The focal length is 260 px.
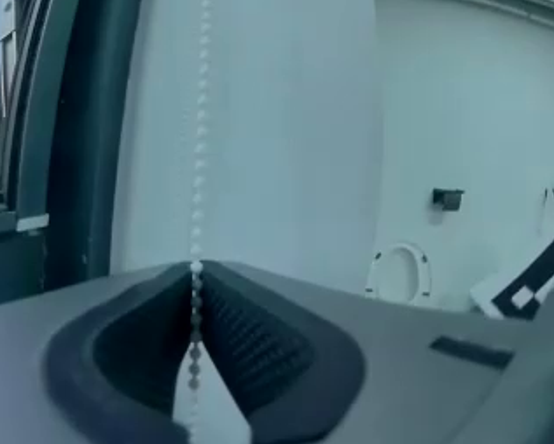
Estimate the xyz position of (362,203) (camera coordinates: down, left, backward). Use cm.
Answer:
(-1.3, -6.9, -22.3)

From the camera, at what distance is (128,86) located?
0.641 ft

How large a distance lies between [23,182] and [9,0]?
0.21 meters

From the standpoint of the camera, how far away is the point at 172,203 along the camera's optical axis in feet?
0.73

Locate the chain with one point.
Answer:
(205, 39)

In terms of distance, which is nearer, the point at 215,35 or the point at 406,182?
the point at 215,35

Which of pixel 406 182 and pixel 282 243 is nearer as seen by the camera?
pixel 282 243

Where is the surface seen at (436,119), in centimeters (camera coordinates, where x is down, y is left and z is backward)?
(-62.2, -114.5, -173.4)

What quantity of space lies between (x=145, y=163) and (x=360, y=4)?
0.24 m

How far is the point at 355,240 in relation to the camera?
230 mm

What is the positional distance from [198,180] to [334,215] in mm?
116

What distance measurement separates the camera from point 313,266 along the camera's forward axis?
0.23 meters

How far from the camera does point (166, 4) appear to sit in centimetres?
18.1

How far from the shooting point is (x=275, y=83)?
0.660 ft

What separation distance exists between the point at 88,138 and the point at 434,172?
2063mm

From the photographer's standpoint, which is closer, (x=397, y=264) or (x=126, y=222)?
(x=126, y=222)

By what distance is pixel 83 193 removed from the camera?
18.1cm

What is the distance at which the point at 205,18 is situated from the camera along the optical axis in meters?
0.19
